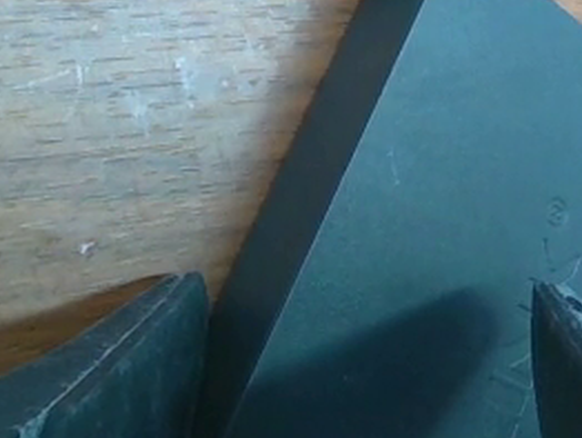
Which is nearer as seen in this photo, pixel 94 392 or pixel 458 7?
pixel 94 392

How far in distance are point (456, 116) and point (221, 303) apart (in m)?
0.053

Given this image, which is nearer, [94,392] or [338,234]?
[94,392]

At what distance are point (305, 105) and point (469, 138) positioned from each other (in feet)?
0.108

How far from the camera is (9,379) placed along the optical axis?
10.4 cm

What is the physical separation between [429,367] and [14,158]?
0.251ft

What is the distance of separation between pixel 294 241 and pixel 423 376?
0.033 metres

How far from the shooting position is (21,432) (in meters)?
0.087

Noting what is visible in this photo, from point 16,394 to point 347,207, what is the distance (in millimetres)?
60

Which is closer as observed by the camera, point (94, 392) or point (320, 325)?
point (94, 392)

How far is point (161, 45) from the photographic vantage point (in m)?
0.152

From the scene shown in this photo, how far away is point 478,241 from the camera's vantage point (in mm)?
153

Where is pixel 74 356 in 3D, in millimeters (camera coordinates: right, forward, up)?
(-26, 111, -16)

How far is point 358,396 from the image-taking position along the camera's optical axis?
0.474ft

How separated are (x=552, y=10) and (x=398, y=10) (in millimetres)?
31

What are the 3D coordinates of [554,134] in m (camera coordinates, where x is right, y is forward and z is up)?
(0.050, 0.159, 0.016)

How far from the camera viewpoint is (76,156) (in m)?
0.148

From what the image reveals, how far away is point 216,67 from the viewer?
0.514 ft

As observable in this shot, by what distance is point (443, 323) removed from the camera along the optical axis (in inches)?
5.94

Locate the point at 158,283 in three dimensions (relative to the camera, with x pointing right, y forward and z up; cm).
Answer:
(-2.1, 14.3, -1.0)

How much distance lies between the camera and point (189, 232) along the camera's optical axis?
157mm
